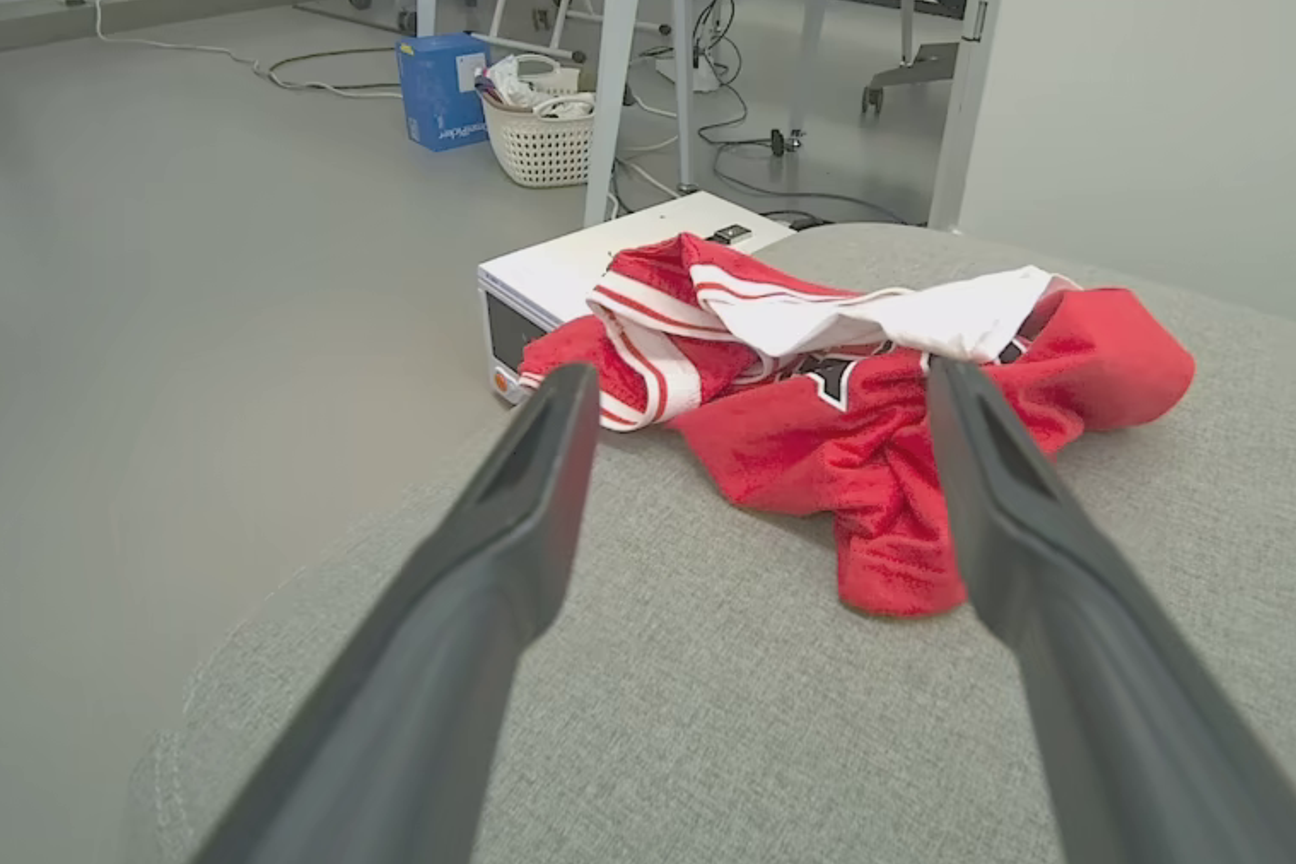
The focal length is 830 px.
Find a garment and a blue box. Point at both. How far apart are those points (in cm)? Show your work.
Garment: at (764, 357), depth ≈ 33.0 cm
Blue box: at (436, 58), depth ≈ 152.8 cm
Offset in the image plane ≈ 75.8 cm
Depth offset = 152.8 - 33.0 = 119.8 cm
Total distance = √(offset in the image plane² + depth offset²) = √(75.8² + 119.8²) = 141.8 cm
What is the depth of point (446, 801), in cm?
6.3
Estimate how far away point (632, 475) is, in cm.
33.1
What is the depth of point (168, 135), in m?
1.69
